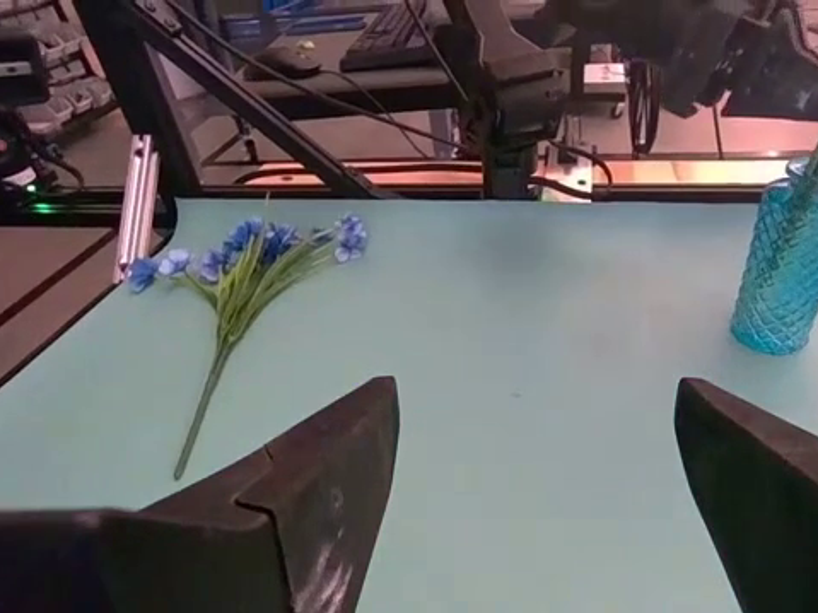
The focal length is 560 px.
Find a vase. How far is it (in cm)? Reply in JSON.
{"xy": [806, 205], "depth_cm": 34.5}
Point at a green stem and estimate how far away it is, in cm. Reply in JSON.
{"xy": [226, 347], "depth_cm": 43.9}
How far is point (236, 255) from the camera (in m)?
0.529
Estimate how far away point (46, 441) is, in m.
0.378
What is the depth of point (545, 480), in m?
0.330
